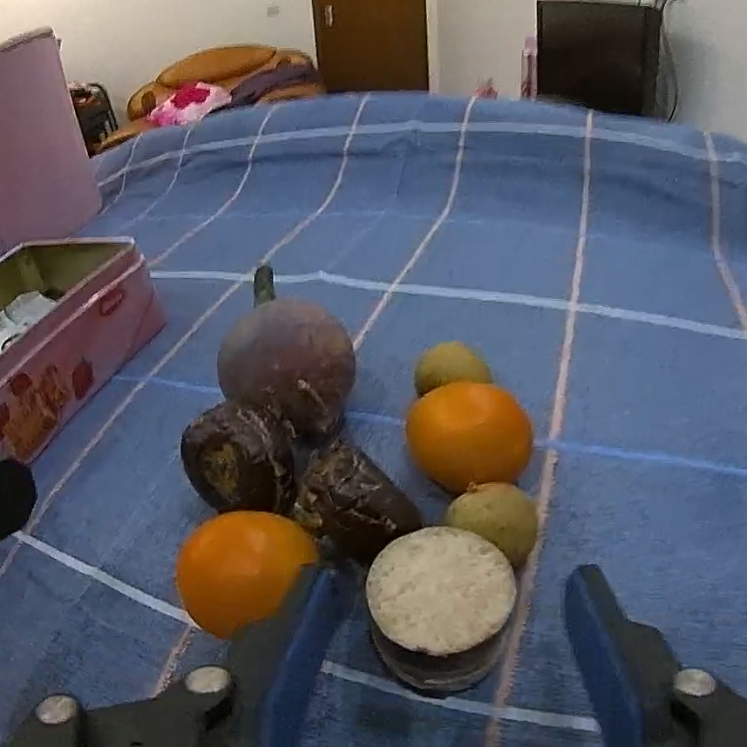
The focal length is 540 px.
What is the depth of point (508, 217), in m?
0.322
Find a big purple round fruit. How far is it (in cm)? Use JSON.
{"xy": [288, 360], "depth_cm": 15.9}
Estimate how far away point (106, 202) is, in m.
0.427
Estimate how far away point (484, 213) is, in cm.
32.5
